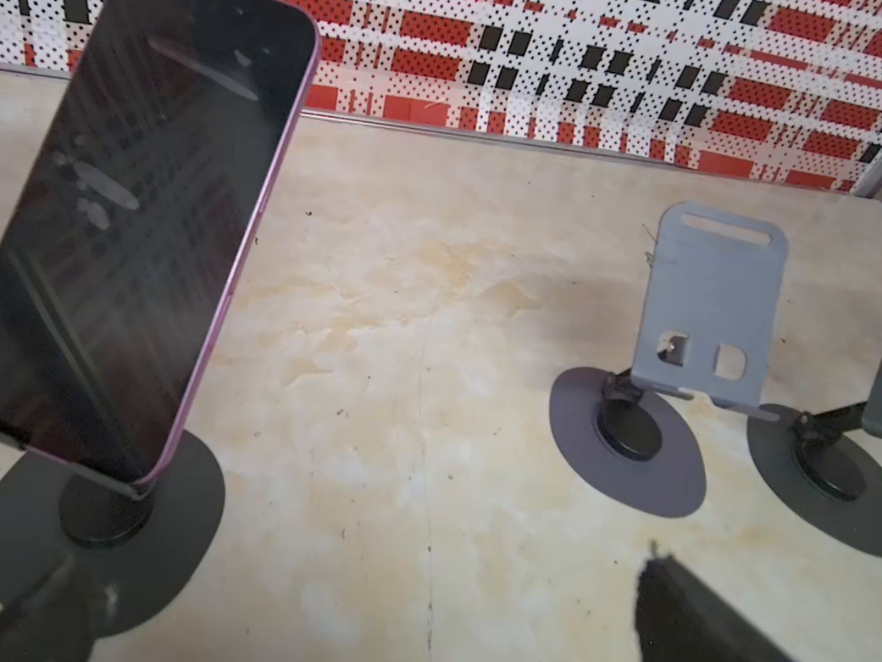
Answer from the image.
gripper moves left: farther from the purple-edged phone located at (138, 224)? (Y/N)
N
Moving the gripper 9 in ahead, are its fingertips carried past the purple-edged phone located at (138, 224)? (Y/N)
Y
